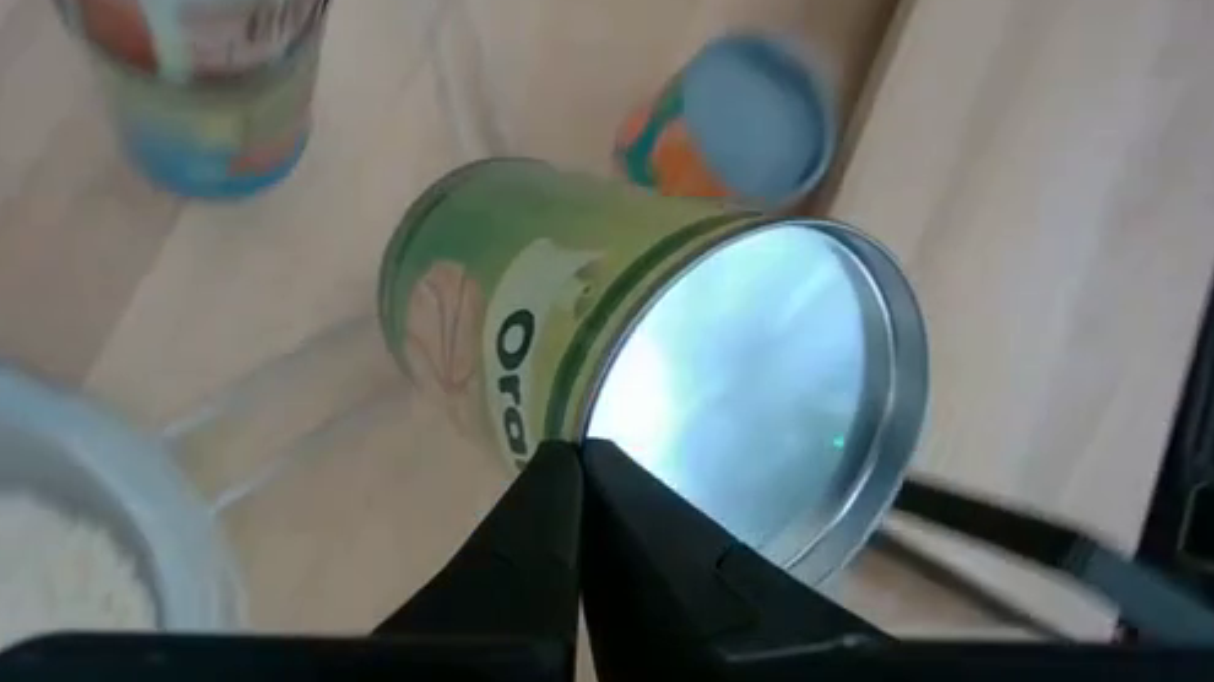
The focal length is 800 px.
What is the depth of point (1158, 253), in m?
0.360
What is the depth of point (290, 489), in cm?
27.8
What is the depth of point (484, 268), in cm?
14.5
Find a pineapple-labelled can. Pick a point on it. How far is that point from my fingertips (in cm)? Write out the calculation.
Where the fingertips would meet: at (571, 470), depth ≈ 11.0 cm
Pineapple-labelled can: at (214, 136), depth ≈ 22.3 cm
Forward = object depth − fingertip depth = 22.3 − 11.0 = 11.3 cm
Right of the fingertips ≈ -9.0 cm
Down from the fingertips ≈ -7.4 cm
Total distance = √(forward² + right² + down²) = √(11.3² + (-9.0)² + (-7.4)²) = 16.2 cm
